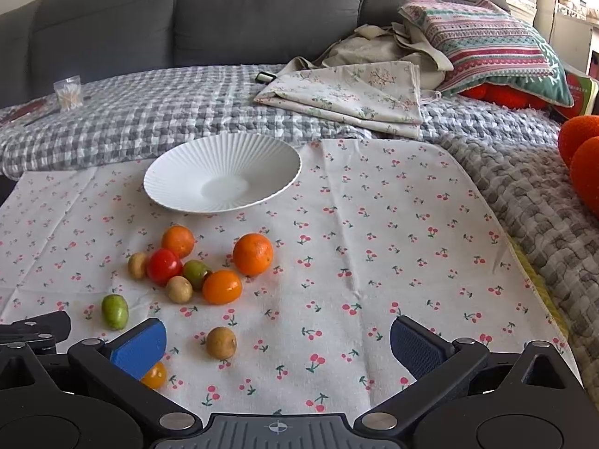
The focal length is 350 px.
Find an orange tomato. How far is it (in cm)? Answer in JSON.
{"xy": [223, 286], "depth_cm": 32.0}
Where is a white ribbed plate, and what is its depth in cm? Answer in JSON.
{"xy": [231, 171], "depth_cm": 51.1}
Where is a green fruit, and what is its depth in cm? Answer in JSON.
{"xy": [115, 310], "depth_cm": 29.5}
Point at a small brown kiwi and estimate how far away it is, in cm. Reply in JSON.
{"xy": [220, 340], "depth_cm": 27.4}
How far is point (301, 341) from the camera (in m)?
0.29
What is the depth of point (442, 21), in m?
0.63
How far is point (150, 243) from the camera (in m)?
0.40
